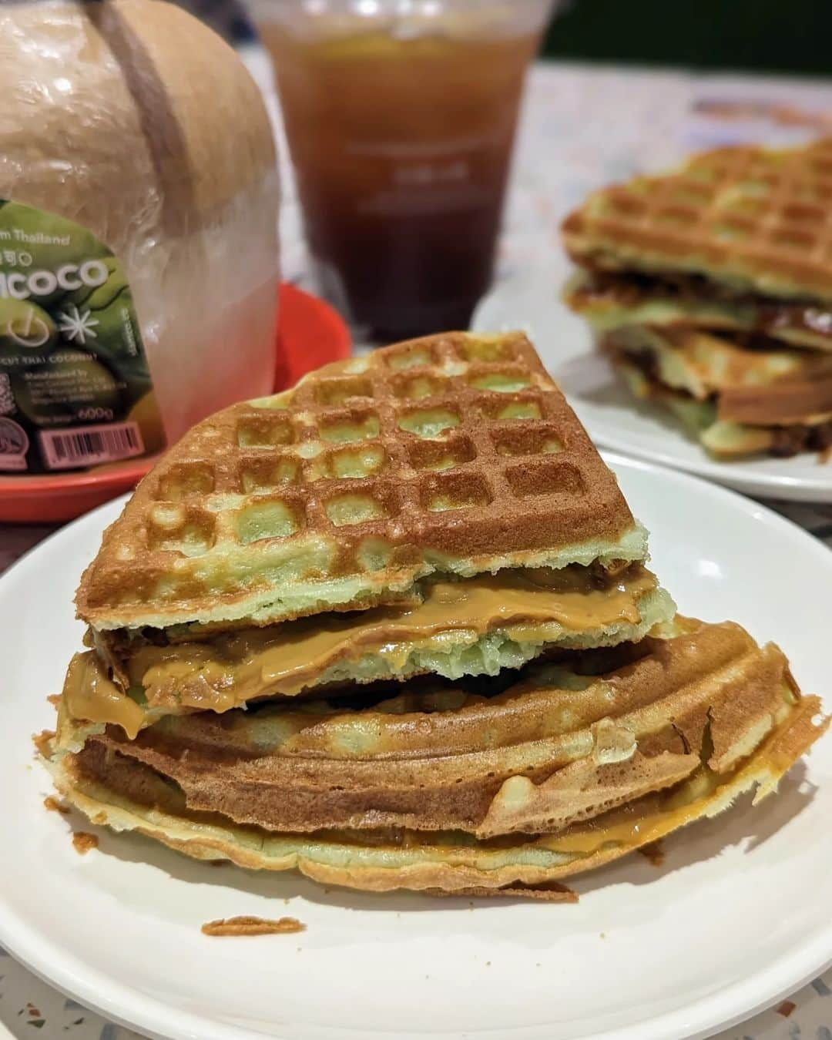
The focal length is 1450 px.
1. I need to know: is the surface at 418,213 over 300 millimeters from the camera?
Yes
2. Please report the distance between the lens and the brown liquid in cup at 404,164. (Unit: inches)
18.6 inches
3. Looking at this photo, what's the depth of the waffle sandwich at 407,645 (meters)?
0.277 meters
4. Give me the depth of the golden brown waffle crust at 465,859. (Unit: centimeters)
27.5 centimeters
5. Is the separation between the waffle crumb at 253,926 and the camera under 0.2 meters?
No
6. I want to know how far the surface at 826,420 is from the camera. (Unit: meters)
0.419 meters
